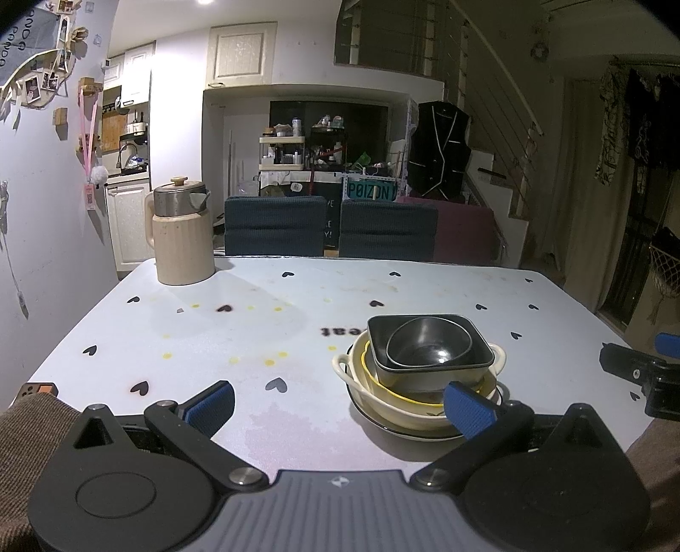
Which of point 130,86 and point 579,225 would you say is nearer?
point 130,86

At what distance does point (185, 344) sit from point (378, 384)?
0.317m

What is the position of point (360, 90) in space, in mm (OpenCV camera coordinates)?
(157, -1548, 1807)

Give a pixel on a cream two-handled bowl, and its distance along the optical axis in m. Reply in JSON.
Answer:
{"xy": [361, 378], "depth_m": 0.357}

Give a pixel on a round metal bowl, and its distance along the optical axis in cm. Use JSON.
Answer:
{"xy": [429, 342], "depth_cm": 38.9}

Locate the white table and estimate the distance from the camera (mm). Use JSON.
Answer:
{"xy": [272, 340], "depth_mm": 500}

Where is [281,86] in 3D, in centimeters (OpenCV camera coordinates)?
(-39.1, -157.8, 177.9)

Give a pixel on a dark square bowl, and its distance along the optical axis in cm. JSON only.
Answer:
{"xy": [475, 361], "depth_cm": 33.1}

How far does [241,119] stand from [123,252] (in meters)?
1.547

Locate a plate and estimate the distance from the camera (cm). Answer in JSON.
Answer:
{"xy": [395, 429], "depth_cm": 33.2}

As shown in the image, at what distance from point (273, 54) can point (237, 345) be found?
2.124 metres

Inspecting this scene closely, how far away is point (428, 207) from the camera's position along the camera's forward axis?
1.167 metres

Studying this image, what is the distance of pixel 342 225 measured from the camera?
44.76 inches

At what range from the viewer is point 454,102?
183.4cm

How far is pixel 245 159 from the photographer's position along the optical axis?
7.888 feet

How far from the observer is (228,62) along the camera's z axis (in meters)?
1.581

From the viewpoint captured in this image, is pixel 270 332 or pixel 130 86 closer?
pixel 270 332

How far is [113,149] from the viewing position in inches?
82.12

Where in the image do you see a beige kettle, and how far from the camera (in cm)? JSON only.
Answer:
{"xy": [180, 237], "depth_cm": 61.2}

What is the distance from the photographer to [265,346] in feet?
1.587

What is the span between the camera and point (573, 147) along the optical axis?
213.7 centimetres

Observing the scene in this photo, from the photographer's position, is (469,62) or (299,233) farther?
(469,62)

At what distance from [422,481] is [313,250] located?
1148 millimetres
